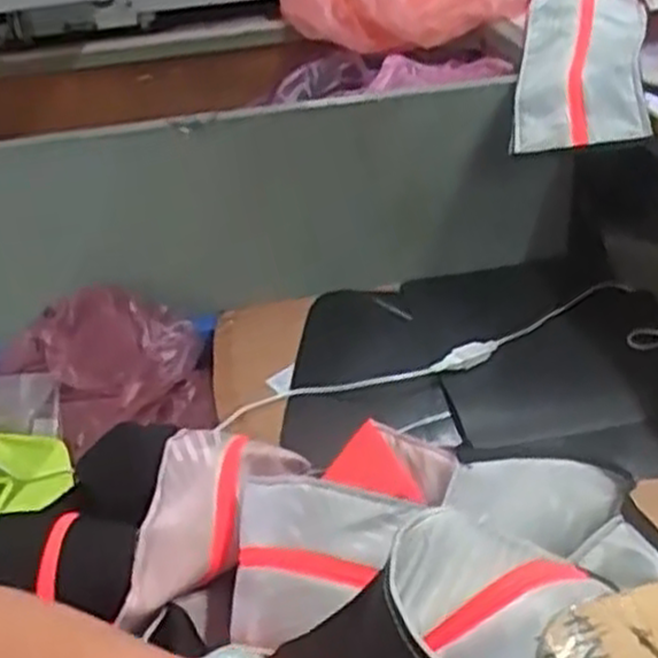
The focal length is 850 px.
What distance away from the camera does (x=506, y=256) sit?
1.043m

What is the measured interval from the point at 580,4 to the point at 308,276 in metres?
0.531

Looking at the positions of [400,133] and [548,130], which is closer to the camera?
[548,130]

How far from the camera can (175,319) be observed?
0.974m

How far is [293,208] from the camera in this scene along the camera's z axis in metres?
1.126

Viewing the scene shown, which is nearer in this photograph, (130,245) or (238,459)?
(238,459)

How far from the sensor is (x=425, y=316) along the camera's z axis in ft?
3.351

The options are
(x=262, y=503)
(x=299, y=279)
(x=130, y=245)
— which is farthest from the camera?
(x=299, y=279)

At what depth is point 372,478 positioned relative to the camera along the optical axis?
680 mm

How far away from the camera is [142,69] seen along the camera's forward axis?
4.015 ft

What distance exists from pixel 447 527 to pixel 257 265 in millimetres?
793

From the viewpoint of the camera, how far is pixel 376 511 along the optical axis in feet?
2.059

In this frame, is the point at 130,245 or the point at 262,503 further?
the point at 130,245

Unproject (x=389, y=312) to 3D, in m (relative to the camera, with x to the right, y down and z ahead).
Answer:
(0.072, -0.019, 1.004)

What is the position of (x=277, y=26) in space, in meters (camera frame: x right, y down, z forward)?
(-0.079, -0.464, 1.284)

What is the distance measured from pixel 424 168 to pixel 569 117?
0.206 meters

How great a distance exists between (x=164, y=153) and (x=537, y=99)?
0.419m

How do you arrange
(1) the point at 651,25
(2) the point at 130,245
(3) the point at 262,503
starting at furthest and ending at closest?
(2) the point at 130,245, (1) the point at 651,25, (3) the point at 262,503

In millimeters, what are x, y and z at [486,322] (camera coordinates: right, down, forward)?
(173, -8, 929)

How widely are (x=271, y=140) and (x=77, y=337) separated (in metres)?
0.312

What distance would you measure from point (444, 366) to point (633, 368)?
0.205 metres

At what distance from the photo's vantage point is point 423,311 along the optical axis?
102.2 centimetres

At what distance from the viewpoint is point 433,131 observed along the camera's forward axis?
998 millimetres
